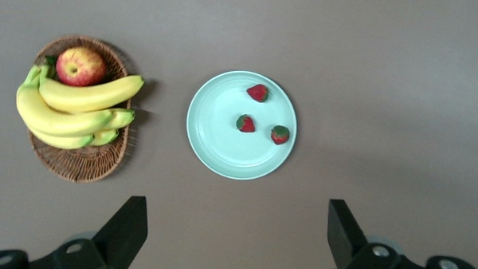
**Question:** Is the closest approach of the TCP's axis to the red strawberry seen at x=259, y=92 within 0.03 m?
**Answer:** No

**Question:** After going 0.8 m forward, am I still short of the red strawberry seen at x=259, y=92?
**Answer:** No

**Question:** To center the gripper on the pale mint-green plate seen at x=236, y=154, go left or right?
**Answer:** Left

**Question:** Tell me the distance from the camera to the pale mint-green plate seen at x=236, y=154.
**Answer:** Approx. 0.581 m

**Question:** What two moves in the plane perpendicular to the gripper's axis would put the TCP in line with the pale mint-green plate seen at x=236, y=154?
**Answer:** Left by 0.030 m; down by 0.076 m

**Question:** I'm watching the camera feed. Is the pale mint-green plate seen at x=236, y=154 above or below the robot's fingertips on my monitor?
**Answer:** Above

